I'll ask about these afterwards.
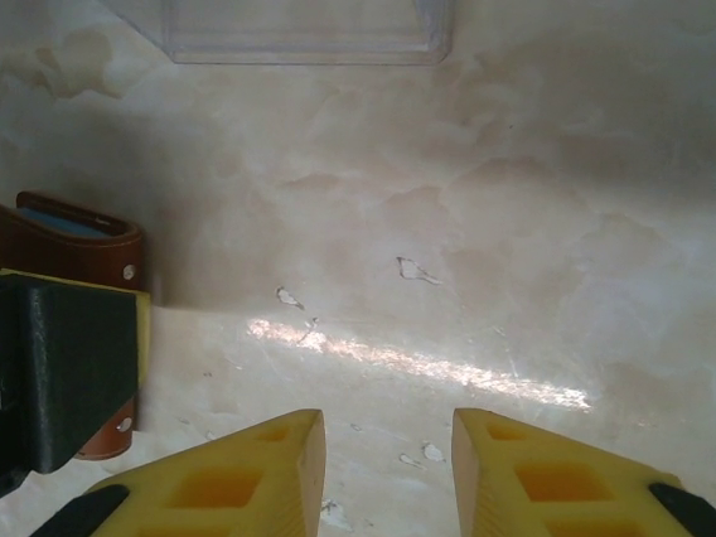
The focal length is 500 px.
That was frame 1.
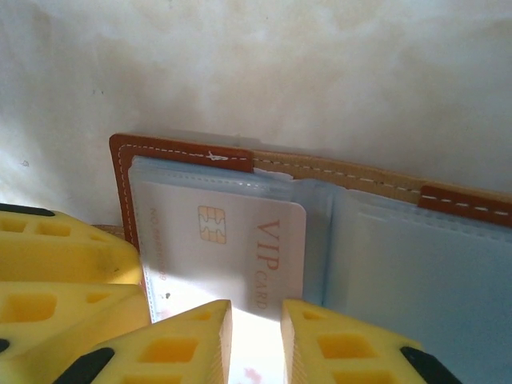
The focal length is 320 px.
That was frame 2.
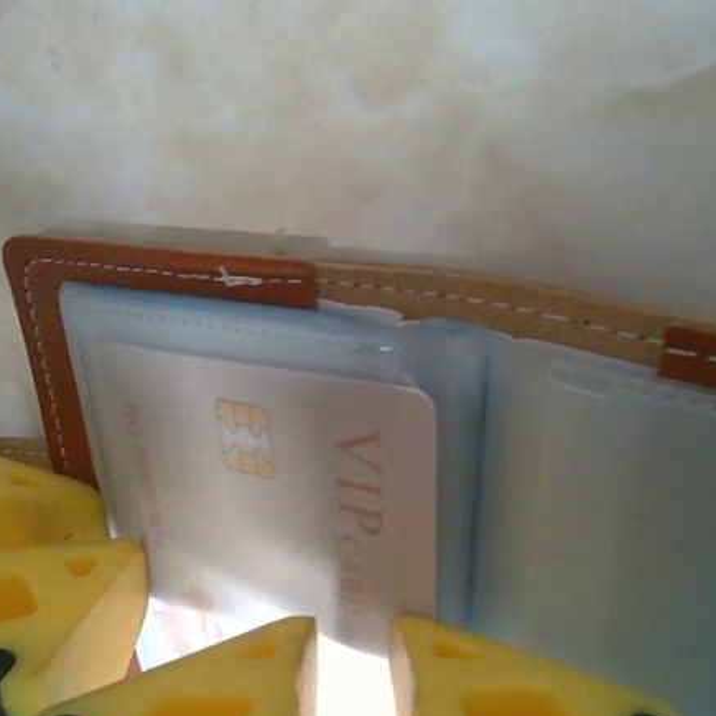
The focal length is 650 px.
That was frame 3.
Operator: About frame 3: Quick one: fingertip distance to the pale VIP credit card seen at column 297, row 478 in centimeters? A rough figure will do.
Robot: 3 cm
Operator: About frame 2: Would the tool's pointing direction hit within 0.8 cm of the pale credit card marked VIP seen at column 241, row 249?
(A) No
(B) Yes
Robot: (A) No
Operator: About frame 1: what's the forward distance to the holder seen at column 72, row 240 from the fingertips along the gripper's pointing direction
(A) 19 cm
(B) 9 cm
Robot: (B) 9 cm
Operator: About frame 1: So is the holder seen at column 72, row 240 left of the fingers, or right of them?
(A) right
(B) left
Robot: (B) left
